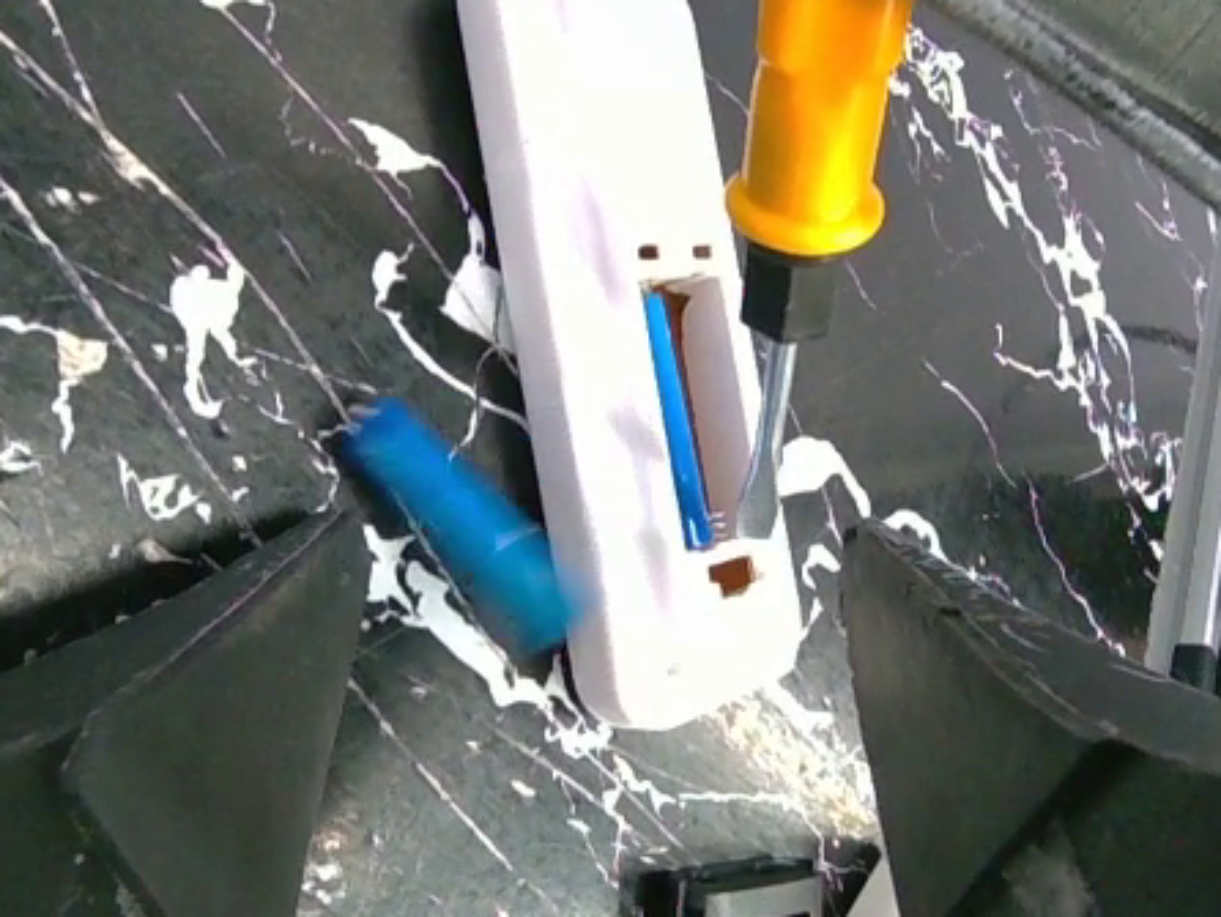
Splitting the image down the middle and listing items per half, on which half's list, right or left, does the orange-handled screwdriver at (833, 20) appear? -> right
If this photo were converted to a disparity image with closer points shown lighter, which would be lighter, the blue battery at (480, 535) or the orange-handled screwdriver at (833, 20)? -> the orange-handled screwdriver
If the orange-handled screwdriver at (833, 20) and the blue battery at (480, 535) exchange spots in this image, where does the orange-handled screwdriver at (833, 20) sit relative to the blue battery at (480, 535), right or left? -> left
